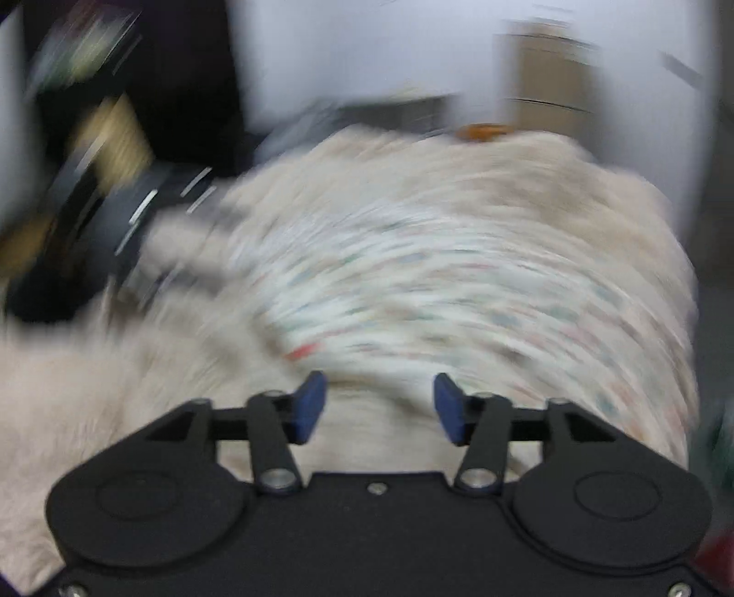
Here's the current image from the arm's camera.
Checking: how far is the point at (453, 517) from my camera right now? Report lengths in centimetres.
4.8 cm
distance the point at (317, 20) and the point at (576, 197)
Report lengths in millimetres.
2668 mm
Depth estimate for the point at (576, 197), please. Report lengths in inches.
21.8 in
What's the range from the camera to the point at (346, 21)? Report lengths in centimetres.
196.2 cm
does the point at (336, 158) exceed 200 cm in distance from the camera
no
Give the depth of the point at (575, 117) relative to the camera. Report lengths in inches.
46.6 in
